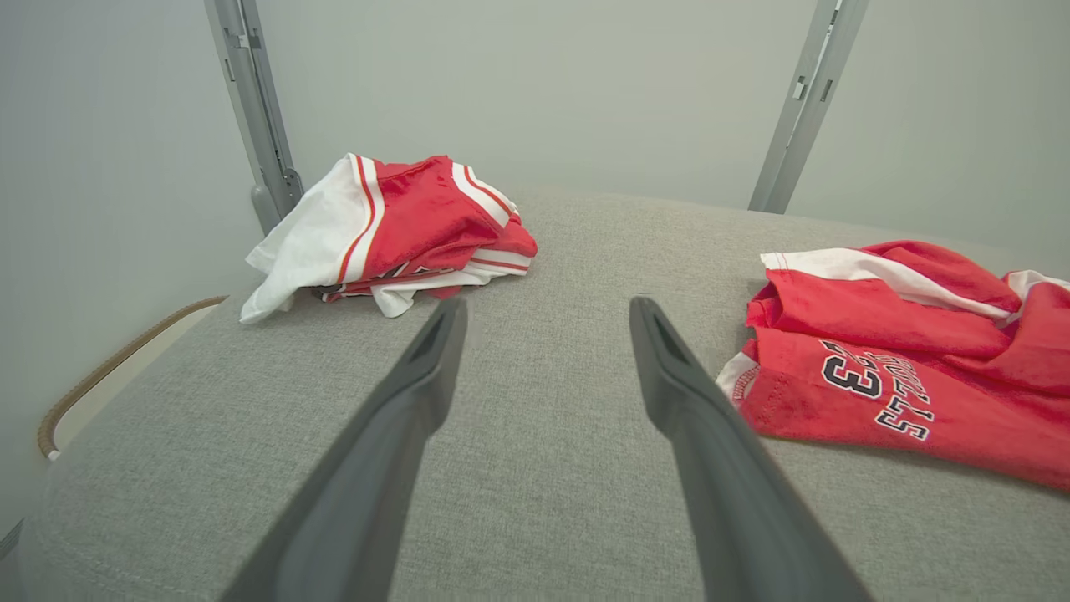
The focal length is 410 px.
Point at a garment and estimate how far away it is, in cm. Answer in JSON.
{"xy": [399, 228], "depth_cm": 28.0}
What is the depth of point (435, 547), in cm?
18.1
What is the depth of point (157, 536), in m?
0.179
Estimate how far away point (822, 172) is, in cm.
74.4
